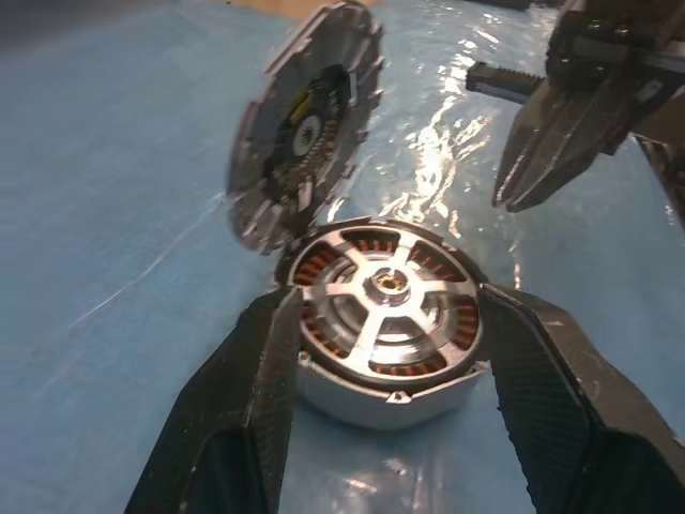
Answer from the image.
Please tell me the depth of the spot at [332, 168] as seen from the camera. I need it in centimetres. approx. 17 centimetres
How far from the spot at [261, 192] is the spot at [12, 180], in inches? approx. 7 inches
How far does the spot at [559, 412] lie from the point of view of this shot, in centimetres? approx. 7 centimetres
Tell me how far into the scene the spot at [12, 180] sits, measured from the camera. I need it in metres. approx. 0.22 metres
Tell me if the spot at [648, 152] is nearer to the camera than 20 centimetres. no
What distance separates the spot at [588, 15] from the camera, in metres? approx. 0.17 metres
